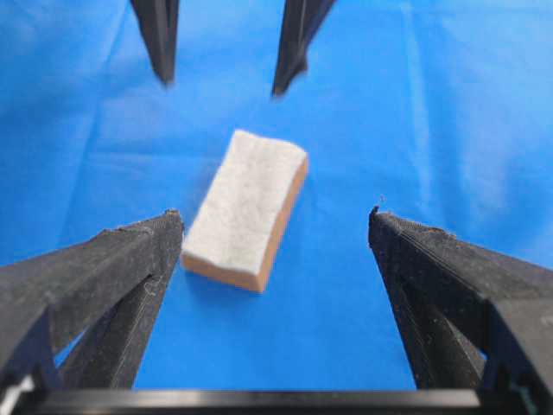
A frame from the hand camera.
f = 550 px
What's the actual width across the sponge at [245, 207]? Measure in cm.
6.0 centimetres.

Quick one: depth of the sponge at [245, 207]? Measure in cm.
36.4 centimetres.

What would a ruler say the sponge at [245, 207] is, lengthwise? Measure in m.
0.106 metres.

